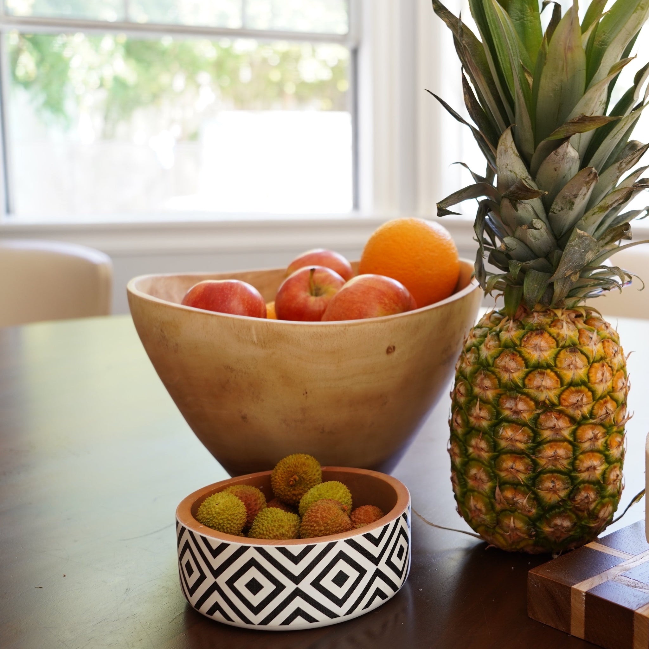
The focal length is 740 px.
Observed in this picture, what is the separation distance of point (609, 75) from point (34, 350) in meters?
1.17

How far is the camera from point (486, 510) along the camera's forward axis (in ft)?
1.88

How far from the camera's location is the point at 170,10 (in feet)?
9.22

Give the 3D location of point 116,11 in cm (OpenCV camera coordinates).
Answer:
(-78, -117, 277)

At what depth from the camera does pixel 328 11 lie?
2.99 meters

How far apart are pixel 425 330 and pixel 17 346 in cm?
101

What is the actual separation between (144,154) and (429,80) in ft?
3.85

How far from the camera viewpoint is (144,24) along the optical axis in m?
2.78

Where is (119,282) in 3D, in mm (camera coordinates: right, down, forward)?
(-785, -162, 2854)

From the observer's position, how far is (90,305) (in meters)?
1.93

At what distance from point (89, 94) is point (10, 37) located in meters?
0.33

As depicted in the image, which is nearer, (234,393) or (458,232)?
(234,393)

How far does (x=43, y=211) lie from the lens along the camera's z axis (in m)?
2.91

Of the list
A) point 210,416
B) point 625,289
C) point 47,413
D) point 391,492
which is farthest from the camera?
point 625,289

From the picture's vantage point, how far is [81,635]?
1.58ft

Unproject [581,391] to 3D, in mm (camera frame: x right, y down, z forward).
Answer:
(189, 49, 545)

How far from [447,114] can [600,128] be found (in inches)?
101

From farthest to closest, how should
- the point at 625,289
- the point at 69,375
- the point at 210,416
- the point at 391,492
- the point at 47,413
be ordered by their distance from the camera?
1. the point at 625,289
2. the point at 69,375
3. the point at 47,413
4. the point at 210,416
5. the point at 391,492

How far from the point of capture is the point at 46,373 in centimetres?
122

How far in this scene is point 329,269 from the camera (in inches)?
31.4

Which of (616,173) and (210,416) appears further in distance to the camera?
(210,416)

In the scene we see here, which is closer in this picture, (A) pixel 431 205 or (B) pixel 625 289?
(B) pixel 625 289

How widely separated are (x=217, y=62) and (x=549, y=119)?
264 cm
